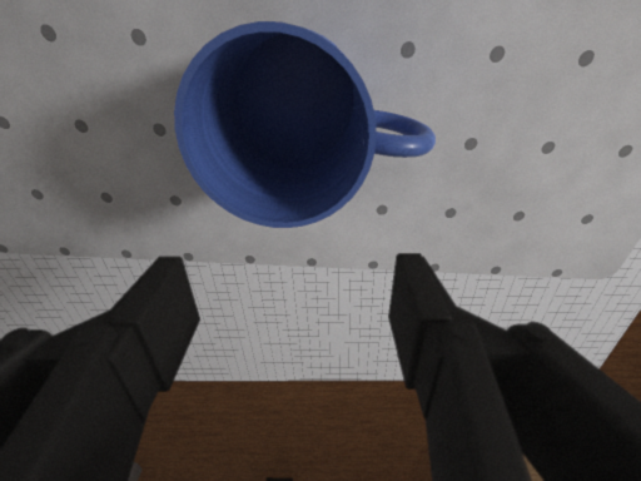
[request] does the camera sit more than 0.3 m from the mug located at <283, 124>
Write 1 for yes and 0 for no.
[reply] 0
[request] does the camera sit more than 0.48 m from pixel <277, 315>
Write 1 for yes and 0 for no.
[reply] 0
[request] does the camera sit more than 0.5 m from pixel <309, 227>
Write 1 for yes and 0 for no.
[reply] 0
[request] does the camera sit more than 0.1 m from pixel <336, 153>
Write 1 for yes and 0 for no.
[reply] 1
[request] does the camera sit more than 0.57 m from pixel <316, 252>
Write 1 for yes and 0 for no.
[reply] 0
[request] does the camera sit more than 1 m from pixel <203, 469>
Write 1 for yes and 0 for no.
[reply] 1
